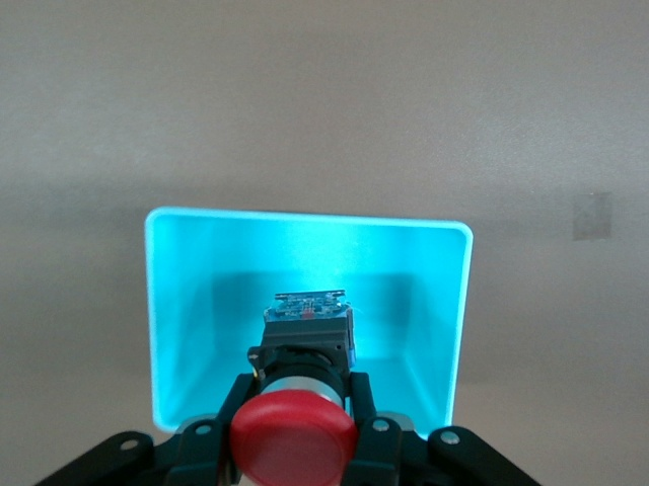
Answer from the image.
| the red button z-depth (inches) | 4.3 |
